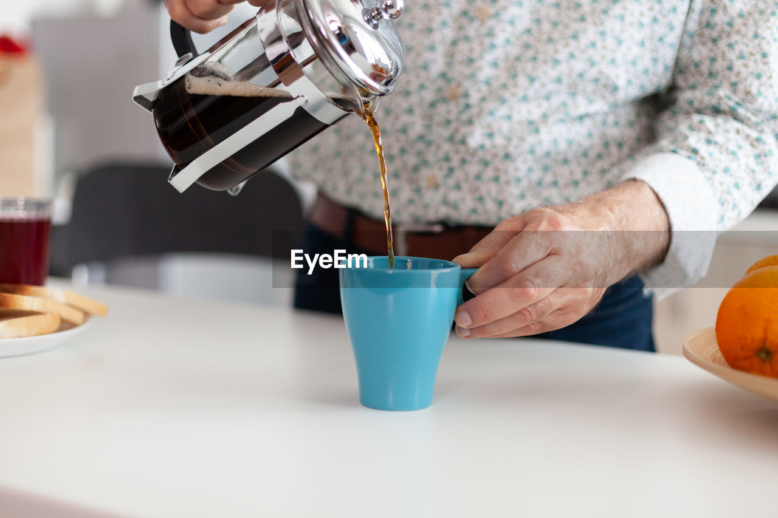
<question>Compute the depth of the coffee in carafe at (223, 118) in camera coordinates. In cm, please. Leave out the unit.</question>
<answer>74.5</answer>
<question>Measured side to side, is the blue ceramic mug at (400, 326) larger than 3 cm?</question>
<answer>Yes.</answer>
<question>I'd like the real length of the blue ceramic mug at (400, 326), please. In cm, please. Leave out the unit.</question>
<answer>10.4</answer>
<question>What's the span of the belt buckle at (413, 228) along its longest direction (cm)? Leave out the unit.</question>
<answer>4.8</answer>
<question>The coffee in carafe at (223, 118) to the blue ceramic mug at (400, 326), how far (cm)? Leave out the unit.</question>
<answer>19.0</answer>
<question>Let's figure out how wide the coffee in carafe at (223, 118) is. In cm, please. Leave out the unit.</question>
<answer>7.7</answer>
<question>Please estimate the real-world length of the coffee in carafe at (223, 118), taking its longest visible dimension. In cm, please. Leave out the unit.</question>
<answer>12.3</answer>
